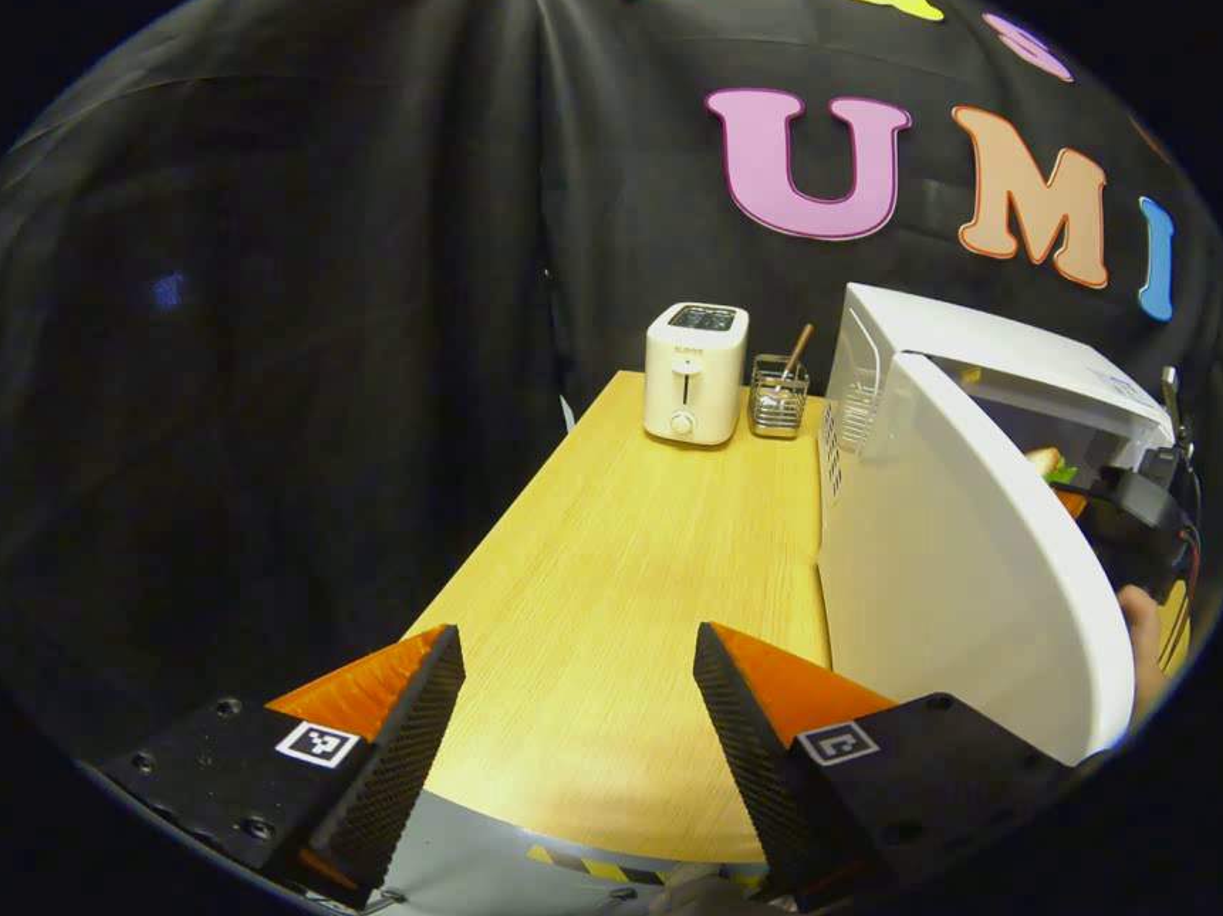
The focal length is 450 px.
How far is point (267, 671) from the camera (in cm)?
38.8
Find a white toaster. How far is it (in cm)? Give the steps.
Pixel: (691, 338)
Edges: (646, 368), (740, 378)
Apparent span = sqrt((740 - 646)^2 + (378 - 368)^2) = 95 px
True span ≈ 12.1 cm
Depth = focal length * true span / apparent span = 450 * 12.1 / 95 = 57.3 cm
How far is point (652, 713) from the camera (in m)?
0.271
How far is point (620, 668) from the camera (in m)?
0.309
